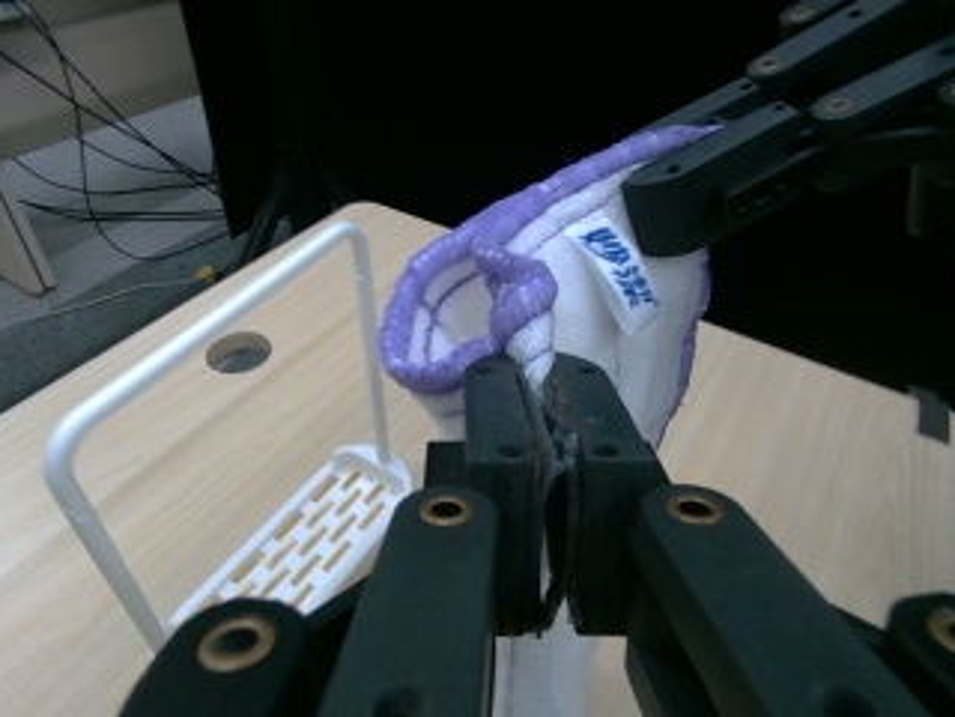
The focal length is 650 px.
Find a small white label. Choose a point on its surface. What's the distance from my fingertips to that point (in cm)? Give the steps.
Where the fingertips would meet: pixel (536, 395), depth ≈ 11.2 cm
Small white label: pixel (610, 252), depth ≈ 14.6 cm
Forward = object depth − fingertip depth = 14.6 − 11.2 = 3.4 cm
Right of the fingertips ≈ 2.0 cm
Down from the fingertips ≈ -3.0 cm
Total distance = √(forward² + right² + down²) = √(3.4² + 2.0² + (-3.0)²) = 5.0 cm
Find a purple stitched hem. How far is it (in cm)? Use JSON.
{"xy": [517, 276], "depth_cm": 13.2}
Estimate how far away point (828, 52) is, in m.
0.152
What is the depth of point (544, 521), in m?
0.085
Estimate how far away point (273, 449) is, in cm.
43.1
